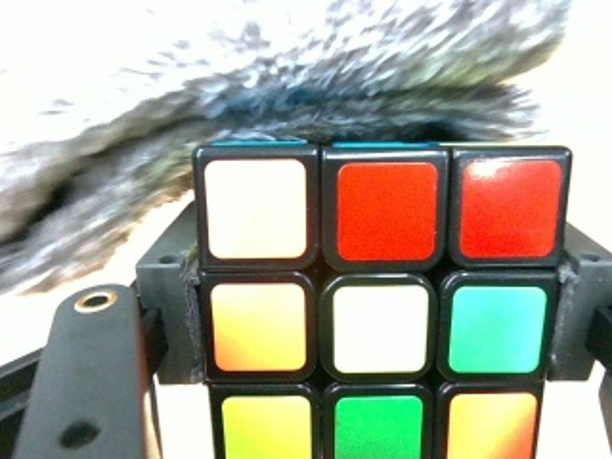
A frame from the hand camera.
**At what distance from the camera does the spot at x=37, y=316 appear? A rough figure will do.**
roughly 0.21m

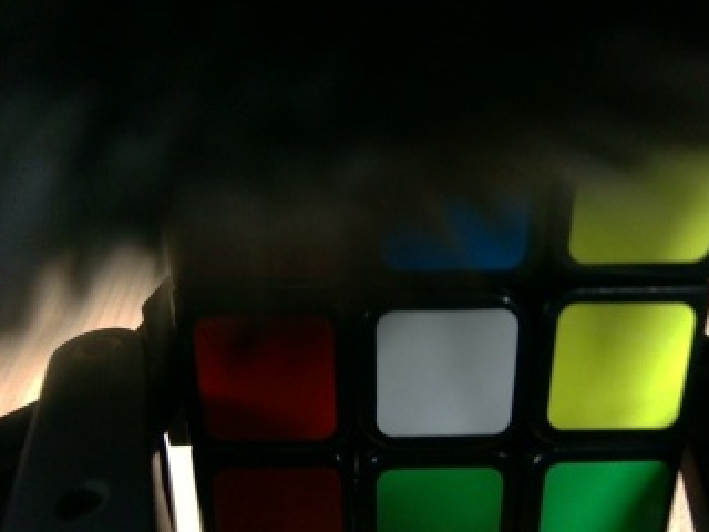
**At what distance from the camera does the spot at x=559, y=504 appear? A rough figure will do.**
roughly 0.07m

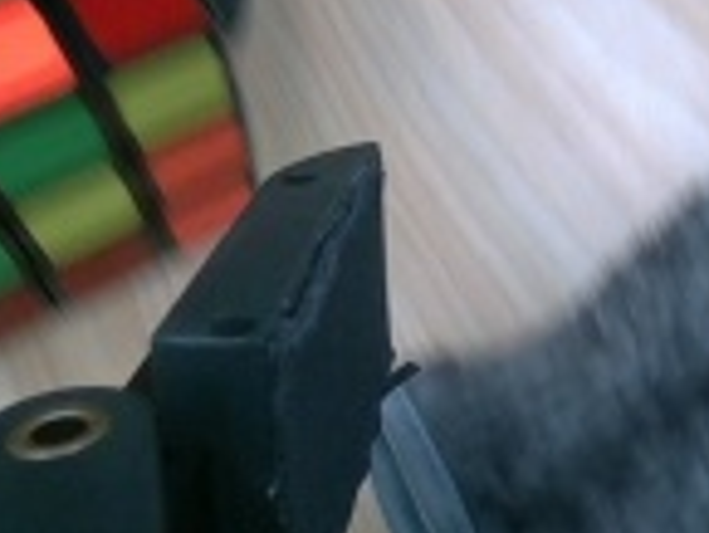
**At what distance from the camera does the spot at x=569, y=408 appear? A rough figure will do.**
roughly 0.17m

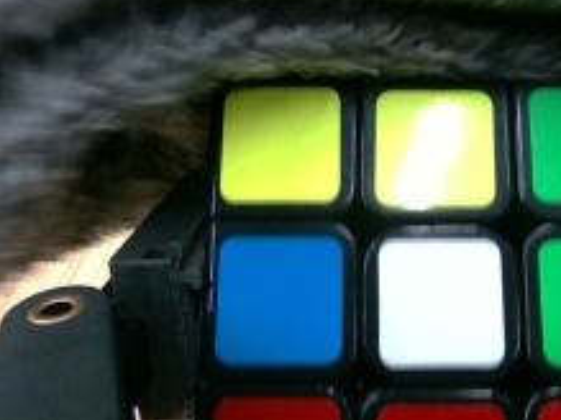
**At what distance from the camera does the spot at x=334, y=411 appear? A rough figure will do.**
roughly 0.07m

